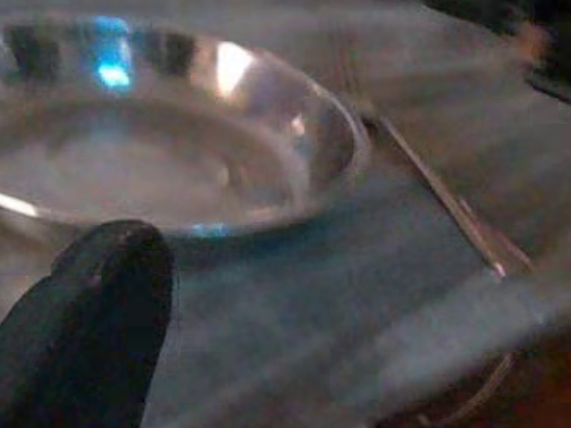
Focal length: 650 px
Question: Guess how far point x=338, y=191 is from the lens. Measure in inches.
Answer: about 8.5 in

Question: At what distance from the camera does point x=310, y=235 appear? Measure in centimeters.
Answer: about 23.7 cm

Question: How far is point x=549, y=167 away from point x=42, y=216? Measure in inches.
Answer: about 10.4 in

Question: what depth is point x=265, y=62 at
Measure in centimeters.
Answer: about 28.8 cm

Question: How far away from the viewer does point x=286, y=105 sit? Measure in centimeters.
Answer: about 28.2 cm

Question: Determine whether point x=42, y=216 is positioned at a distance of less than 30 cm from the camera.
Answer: yes

